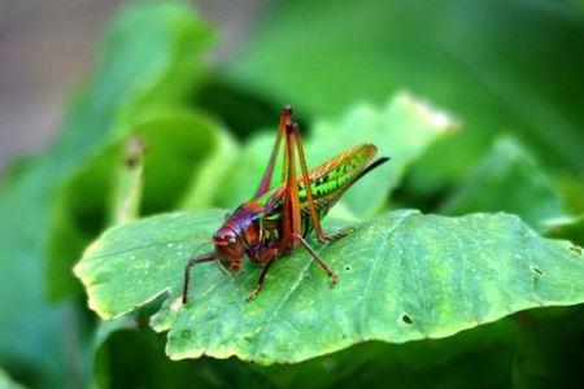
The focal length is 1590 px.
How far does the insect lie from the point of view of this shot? 0.208 metres
